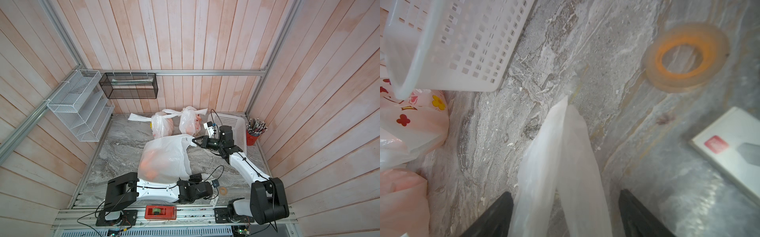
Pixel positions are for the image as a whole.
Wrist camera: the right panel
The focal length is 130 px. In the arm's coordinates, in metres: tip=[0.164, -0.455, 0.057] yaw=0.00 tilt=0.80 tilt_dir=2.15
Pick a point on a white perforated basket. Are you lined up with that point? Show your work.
White perforated basket: at (452, 41)
Spot straight below the gripper: (588, 182)
Gap right in the image ≈ -0.115 m
Gap up in the image ≈ 0.137 m
Image right, in the arm's axes = (cos(yaw), sin(yaw)) = (cos(0.00), sin(0.00)) = (1.000, 0.000)
Image up, in the arm's axes = (-sin(yaw), cos(yaw)) = (0.000, 1.000)
Move = gap right * image right + gap up * image up = -0.115 * (1.000, 0.000) + 0.137 * (0.000, 1.000) = (-0.115, 0.137) m
Goal = tip + move = (0.164, -0.455) + (-0.115, 0.137) = (0.049, -0.318) m
Distance to move = sqrt((-0.115)^2 + 0.137^2) = 0.179 m
Lined up (within 0.02 m)? 0.179 >= 0.02, so no
